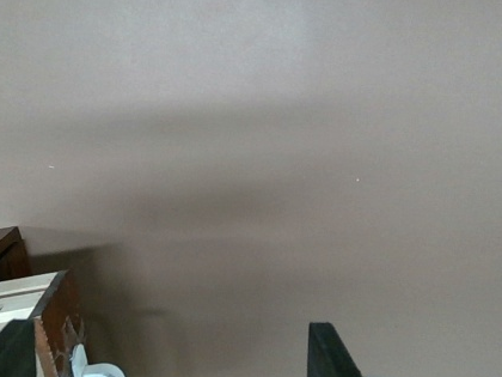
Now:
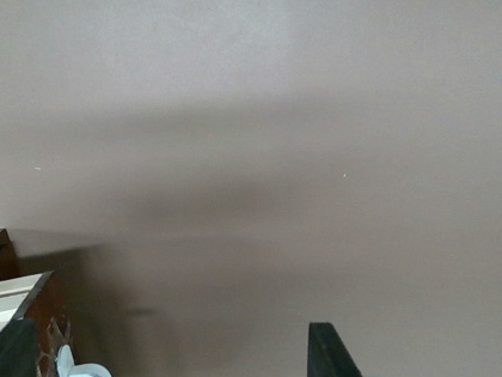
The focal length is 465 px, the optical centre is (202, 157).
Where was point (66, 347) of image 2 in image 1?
[80, 346]
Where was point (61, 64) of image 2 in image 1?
[77, 62]
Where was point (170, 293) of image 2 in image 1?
[180, 294]
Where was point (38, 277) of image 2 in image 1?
[53, 275]
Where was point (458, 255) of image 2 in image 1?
[469, 261]
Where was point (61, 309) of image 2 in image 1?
[75, 308]
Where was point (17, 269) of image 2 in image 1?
[28, 268]
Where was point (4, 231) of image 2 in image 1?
[15, 229]
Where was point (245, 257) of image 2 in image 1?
[256, 260]
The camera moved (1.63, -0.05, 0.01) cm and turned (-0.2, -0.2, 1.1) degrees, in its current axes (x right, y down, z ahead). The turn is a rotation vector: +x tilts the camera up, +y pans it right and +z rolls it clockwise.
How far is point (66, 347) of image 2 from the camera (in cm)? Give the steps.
Same point in image 1: (80, 346)
Lens distortion: small
With the camera's turn undone = (80, 346) rotated by (0.2, 0.2, -1.1) degrees = (86, 346)
Disparity in x = 86 - 66 = 20 px
Pixels from centre = 86 - 202 = -116 px
Depth = (focal length * move right - pixels from centre * move ahead) / disparity = (465 * 1.63 - (-116) * 0.01) / 20 = (757.95 - (-1.16)) / 20 = 759.11 / 20 = 38.0 cm
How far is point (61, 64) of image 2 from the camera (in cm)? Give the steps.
Same point in image 1: (77, 62)
Lens distortion: small
With the camera's turn undone = (77, 62) rotated by (0.2, 0.2, -1.1) degrees = (77, 63)
Disparity in x = 77 - 61 = 16 px
Pixels from centre = 77 - 202 = -125 px
Depth = (focal length * move right - pixels from centre * move ahead) / disparity = (465 * 1.63 - (-125) * 0.01) / 16 = (757.95 - (-1.25)) / 16 = 759.2 / 16 = 47.5 cm
